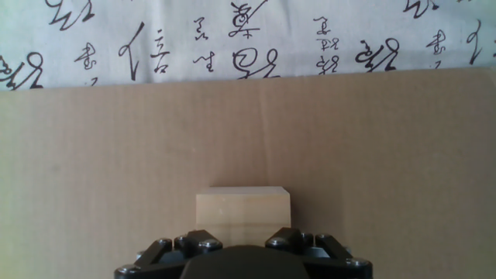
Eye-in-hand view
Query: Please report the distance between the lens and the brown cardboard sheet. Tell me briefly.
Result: From the lens, the brown cardboard sheet is about 29.9 cm away.
